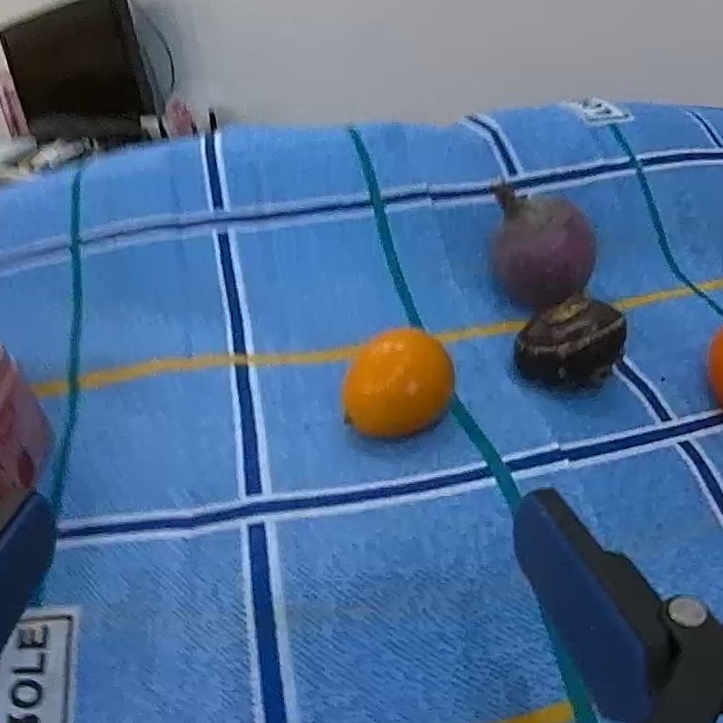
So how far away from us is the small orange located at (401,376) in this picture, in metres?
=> About 0.186 metres.
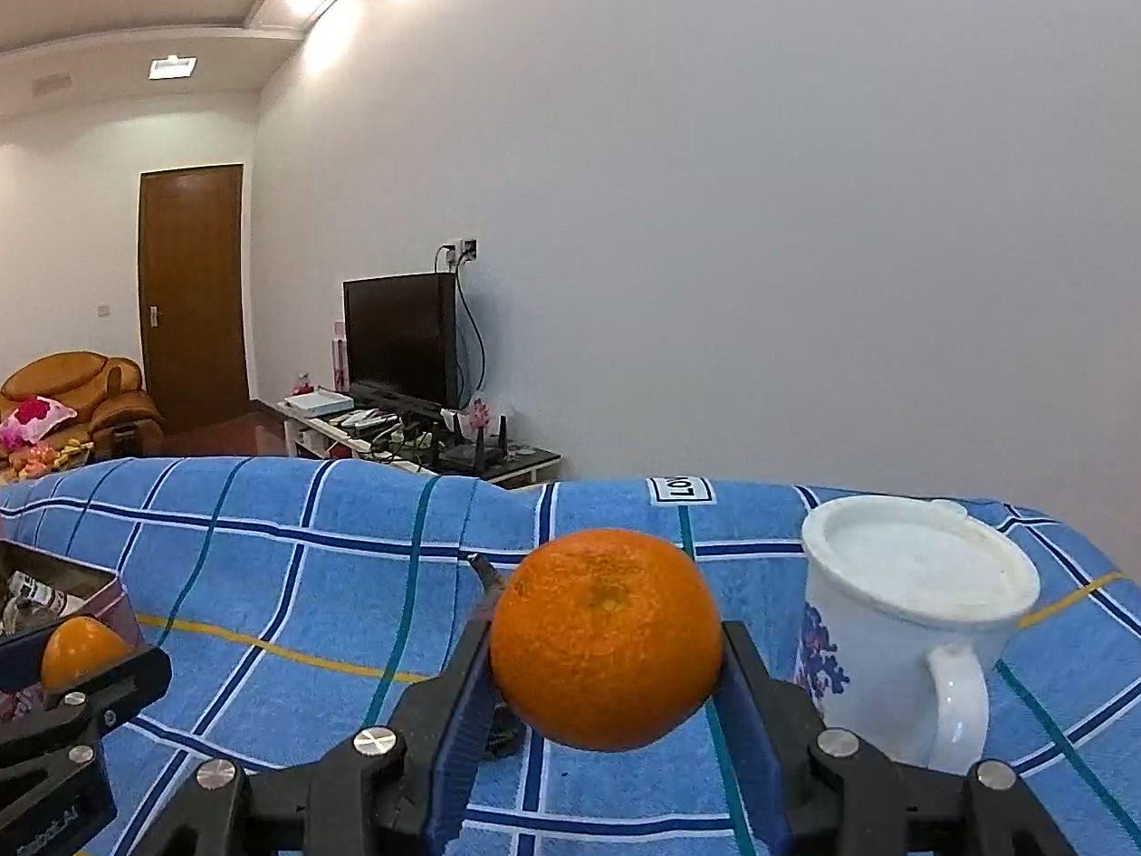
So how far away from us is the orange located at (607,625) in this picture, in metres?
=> About 0.096 metres.
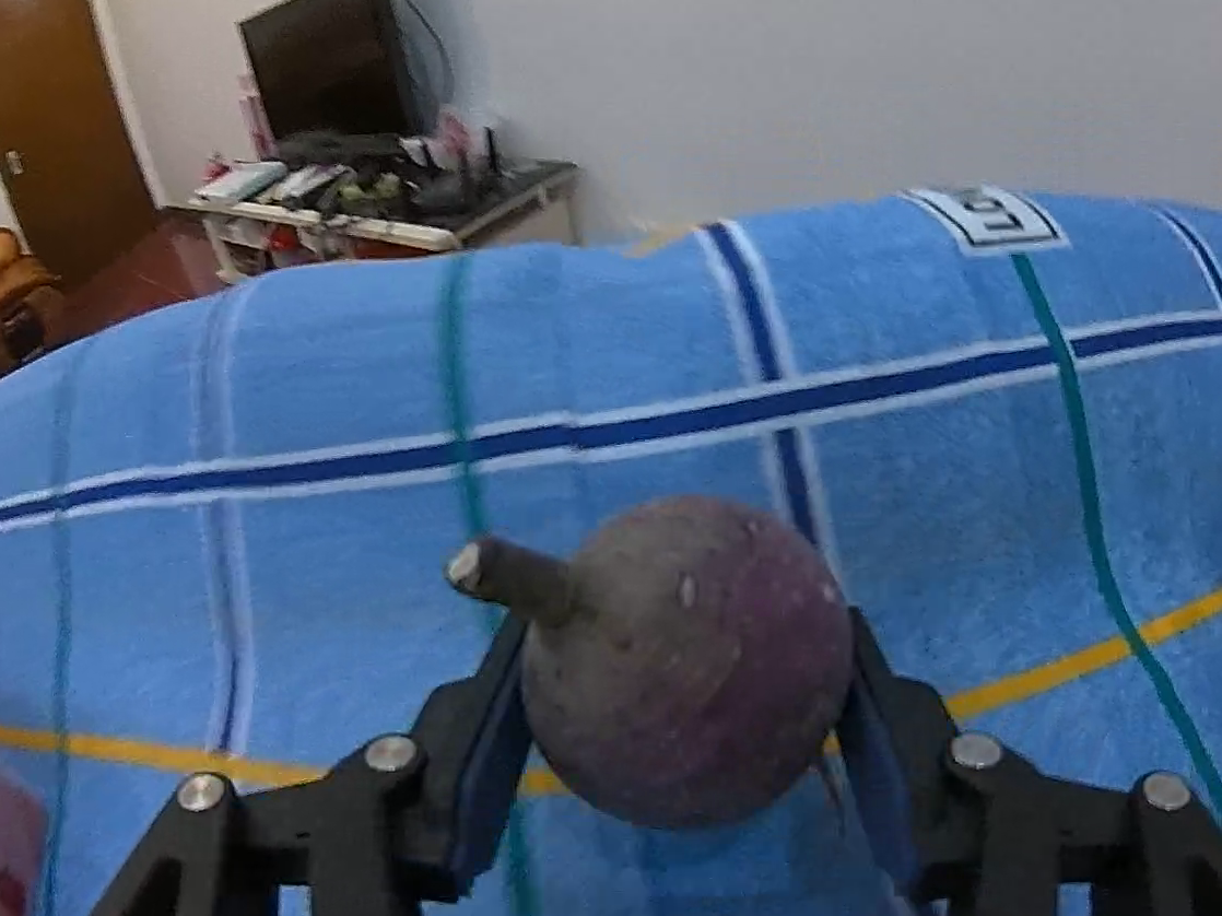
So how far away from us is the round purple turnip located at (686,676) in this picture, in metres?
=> About 0.087 metres.
